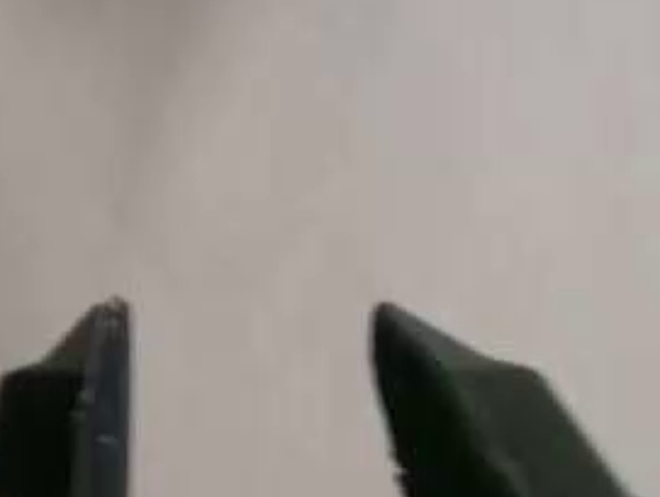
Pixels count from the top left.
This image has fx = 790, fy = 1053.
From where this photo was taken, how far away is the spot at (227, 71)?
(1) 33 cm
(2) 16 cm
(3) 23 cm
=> (1) 33 cm
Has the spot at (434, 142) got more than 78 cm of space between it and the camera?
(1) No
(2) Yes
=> (1) No
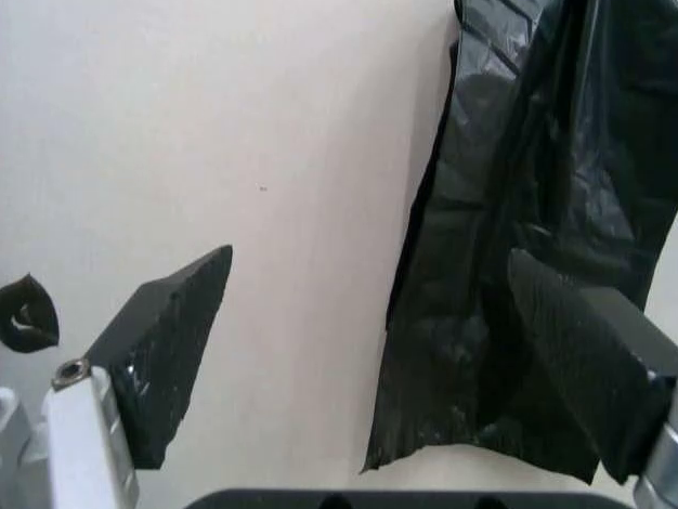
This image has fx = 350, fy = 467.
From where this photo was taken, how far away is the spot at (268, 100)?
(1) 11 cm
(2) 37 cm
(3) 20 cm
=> (2) 37 cm
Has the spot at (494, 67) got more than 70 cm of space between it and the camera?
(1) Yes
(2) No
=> (2) No
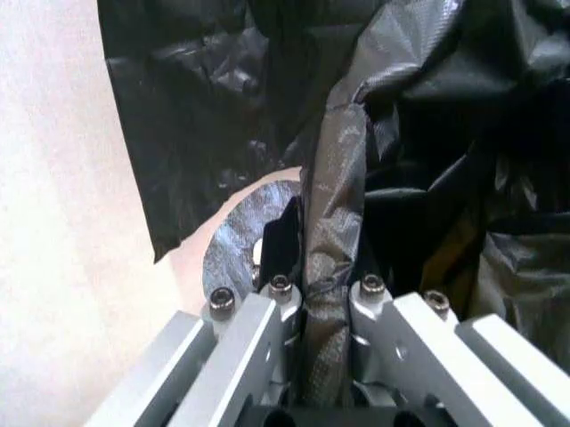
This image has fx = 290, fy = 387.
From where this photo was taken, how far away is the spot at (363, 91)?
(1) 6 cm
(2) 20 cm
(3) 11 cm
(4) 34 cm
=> (3) 11 cm
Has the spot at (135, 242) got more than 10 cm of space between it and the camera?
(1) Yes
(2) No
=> (1) Yes
